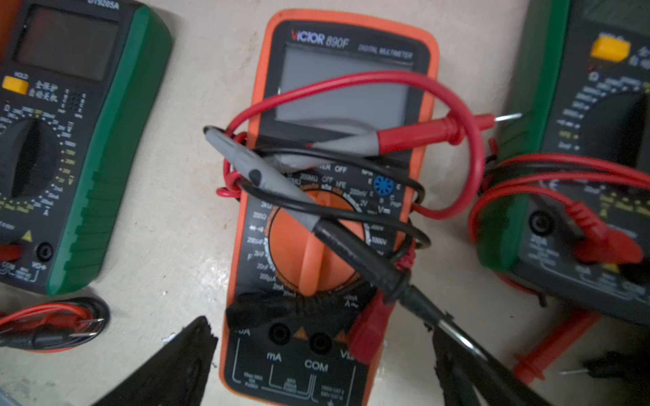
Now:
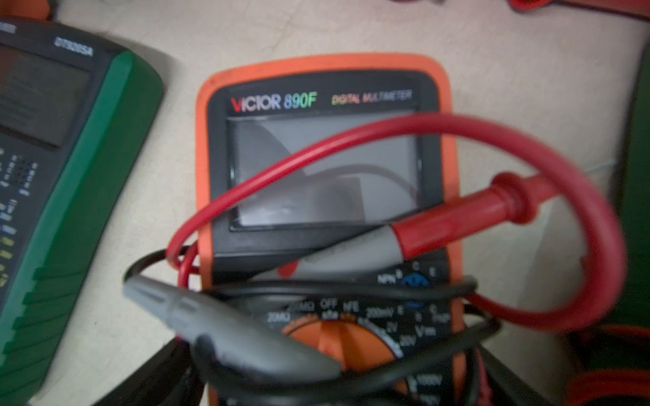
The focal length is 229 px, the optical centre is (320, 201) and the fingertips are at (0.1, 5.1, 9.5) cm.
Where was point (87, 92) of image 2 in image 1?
[118, 39]
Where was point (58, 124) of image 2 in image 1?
[98, 64]
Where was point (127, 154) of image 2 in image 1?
[149, 91]
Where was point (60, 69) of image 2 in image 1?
[93, 22]
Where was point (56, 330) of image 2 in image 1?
[108, 227]
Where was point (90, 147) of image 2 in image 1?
[124, 80]
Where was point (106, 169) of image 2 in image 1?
[135, 100]
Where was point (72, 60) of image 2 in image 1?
[103, 13]
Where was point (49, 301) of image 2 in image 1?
[103, 202]
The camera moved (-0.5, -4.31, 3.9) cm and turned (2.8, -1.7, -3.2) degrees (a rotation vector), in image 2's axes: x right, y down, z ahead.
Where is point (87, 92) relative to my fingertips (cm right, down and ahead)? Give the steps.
In image 1: (118, 39)
Lens distortion: small
Corrected for the turn = (118, 39) rotated by (-2.8, 1.7, 3.2) degrees = (145, 49)
Parallax in x = 145 - 87 = 58 px
Pixels from centre = 145 - 320 = -175 px
Depth = (focal length × move right - pixels from centre × move ahead) / parallax = (229 × (-0.5) - (-175) × 3.9) / 58 = (-114.5 - (-682.5)) / 58 = 568 / 58 = 9.8 cm
Right of the camera ≈ -10.0 cm
Down from the camera ≈ -4.3 cm
Offset = (right, down, depth) - fingertips = (-10.0, -4.3, 9.8) - (0.1, 5.1, 9.5) = (-10.1, -9.4, 0.3) cm
Between the fingers? no
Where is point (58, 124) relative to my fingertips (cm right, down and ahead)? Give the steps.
In image 1: (98, 64)
Lens distortion: small
Corrected for the turn = (98, 64) rotated by (-2.8, 1.7, 3.2) degrees = (124, 71)
Parallax in x = 124 - 58 = 66 px
Pixels from centre = 124 - 320 = -196 px
Depth = (focal length × move right - pixels from centre × move ahead) / parallax = (229 × (-0.5) - (-196) × 3.9) / 66 = (-114.5 - (-764.4)) / 66 = 649.9 / 66 = 9.8 cm
Right of the camera ≈ -11.2 cm
Down from the camera ≈ -3.1 cm
Offset = (right, down, depth) - fingertips = (-11.2, -3.1, 9.8) - (0.1, 5.1, 9.5) = (-11.3, -8.2, 0.3) cm
Between the fingers? no
